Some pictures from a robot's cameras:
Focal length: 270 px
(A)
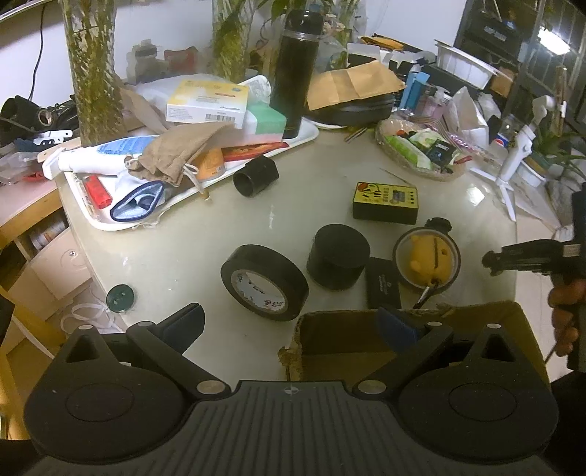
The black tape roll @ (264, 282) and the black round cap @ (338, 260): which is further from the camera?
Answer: the black round cap
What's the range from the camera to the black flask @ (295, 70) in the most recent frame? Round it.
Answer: It's roughly 38 centimeters from the lens.
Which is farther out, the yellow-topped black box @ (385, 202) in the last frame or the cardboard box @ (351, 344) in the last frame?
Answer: The yellow-topped black box, by depth.
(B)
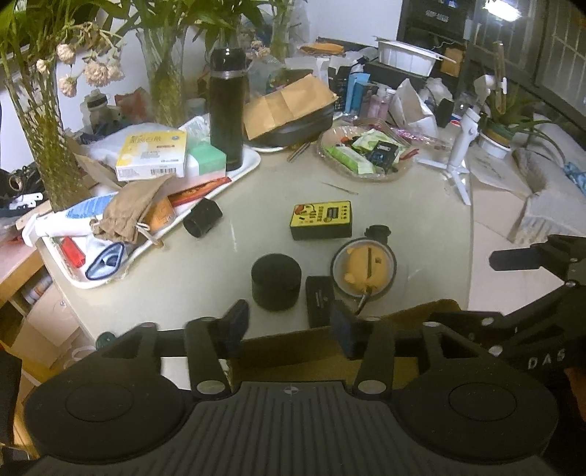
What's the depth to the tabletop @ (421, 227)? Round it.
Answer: It's roughly 45 centimeters from the lens.
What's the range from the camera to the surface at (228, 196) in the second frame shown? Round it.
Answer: The depth is 47 centimeters.
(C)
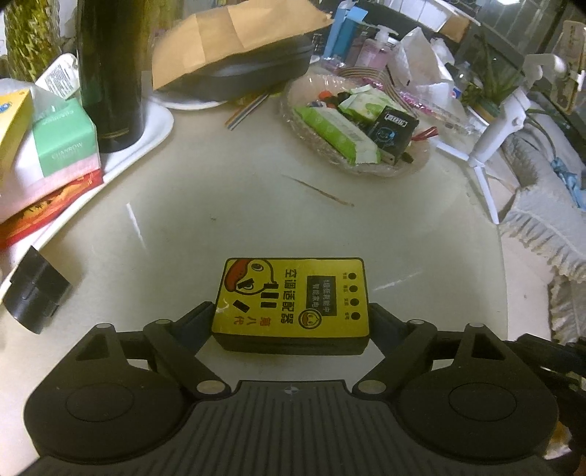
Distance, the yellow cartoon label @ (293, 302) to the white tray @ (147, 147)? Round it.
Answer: Somewhere around 20 centimeters.
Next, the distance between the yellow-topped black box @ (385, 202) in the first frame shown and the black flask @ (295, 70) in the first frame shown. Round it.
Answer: Around 26 centimeters, point to point.
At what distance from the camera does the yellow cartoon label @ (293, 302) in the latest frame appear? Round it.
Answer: Approximately 14 centimeters.
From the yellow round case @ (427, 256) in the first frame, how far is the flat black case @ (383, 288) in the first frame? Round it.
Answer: I get 7 centimeters.
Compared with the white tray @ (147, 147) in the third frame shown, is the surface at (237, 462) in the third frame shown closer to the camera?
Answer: Yes.
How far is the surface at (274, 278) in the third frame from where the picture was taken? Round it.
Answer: Its depth is about 15 centimeters.
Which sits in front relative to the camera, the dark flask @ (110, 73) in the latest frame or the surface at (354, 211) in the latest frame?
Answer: Looks like the dark flask @ (110, 73) in the latest frame.
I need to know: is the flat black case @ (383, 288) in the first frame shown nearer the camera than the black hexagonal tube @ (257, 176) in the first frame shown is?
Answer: Yes.
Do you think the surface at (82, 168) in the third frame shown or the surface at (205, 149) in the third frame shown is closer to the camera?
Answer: The surface at (82, 168) in the third frame shown is nearer.
